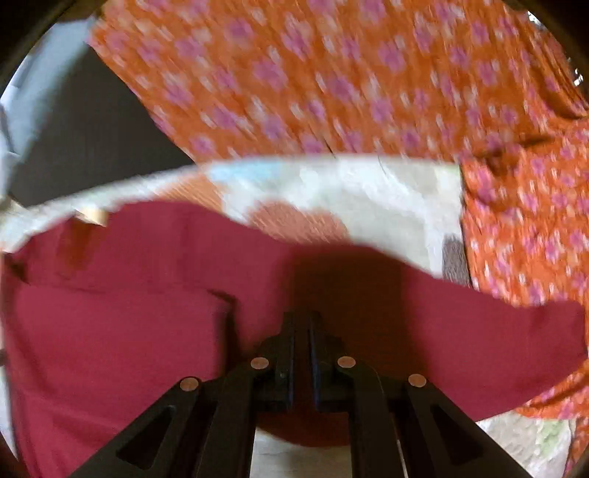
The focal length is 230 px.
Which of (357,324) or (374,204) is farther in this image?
(374,204)

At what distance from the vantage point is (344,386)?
0.07m

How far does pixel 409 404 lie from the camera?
0.05m

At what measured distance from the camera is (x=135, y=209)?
16.7 cm

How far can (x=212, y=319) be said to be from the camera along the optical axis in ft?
0.41

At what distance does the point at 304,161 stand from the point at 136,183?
22.2cm

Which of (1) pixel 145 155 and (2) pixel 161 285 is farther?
(1) pixel 145 155

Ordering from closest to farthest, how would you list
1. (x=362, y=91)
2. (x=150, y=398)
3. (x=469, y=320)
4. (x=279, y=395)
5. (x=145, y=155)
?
(x=279, y=395) → (x=150, y=398) → (x=469, y=320) → (x=362, y=91) → (x=145, y=155)

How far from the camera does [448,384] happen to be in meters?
0.11

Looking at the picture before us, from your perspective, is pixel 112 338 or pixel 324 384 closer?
pixel 324 384

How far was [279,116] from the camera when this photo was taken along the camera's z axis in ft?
0.72

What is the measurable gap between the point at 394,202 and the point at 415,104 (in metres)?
0.13

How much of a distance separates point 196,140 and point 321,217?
0.631 feet

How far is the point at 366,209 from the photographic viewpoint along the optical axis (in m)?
0.20

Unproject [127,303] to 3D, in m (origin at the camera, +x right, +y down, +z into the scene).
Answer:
(-0.119, 0.030, 0.126)

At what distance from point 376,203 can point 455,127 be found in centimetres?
18.1

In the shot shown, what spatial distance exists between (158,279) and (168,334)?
42 millimetres

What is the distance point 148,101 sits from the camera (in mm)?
176

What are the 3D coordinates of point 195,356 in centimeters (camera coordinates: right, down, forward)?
(-5.6, 5.4, 11.1)

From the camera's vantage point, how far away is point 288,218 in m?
0.18

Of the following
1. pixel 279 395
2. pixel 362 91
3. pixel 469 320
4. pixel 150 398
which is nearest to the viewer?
pixel 279 395

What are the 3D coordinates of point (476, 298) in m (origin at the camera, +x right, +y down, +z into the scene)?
(0.151, 0.031, 0.144)

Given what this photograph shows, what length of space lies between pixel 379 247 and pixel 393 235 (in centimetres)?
2.1
